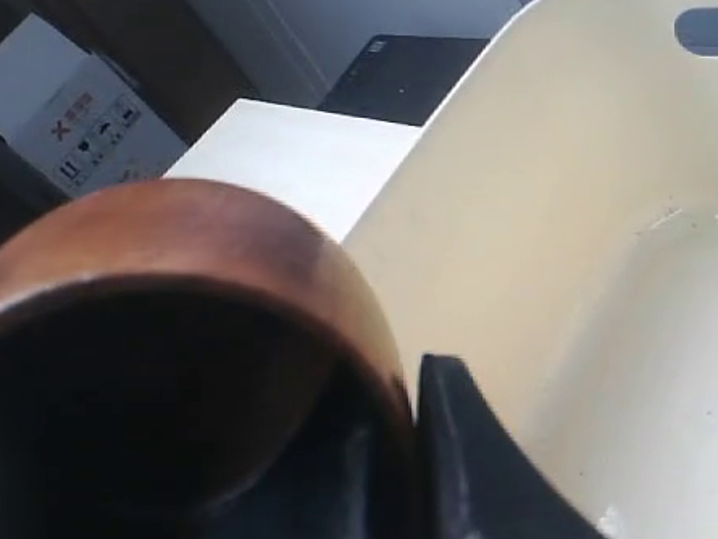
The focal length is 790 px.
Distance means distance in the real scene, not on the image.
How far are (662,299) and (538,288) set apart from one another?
6.3cm

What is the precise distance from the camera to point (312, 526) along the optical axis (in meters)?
0.075

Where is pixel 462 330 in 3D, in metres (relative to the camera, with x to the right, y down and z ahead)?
(0.044, 0.025, 0.337)

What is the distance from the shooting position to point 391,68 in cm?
108.2

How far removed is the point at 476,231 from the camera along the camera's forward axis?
336mm

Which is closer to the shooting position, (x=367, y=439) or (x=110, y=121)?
(x=367, y=439)

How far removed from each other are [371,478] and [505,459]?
15mm

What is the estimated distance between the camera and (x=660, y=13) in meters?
0.327

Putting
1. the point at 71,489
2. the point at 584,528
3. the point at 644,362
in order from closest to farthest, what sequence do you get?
the point at 584,528
the point at 71,489
the point at 644,362

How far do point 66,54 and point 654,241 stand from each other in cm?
129.6

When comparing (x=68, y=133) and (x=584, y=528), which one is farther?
(x=68, y=133)

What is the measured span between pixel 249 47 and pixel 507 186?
1.539 meters

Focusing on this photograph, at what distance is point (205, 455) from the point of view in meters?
0.143

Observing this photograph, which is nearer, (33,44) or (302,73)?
(33,44)

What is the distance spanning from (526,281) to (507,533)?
0.297 meters

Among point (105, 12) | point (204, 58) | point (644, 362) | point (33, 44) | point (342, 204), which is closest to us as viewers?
point (644, 362)

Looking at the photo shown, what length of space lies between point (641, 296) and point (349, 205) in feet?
0.764

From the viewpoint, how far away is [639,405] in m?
0.350

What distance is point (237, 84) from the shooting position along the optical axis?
192.7 cm

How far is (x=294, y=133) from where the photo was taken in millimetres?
662

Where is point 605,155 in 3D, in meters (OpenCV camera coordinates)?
(0.120, -0.055, 0.377)

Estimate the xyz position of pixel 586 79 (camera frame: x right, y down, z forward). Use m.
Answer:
(0.104, -0.087, 0.354)

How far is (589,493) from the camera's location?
0.336 m
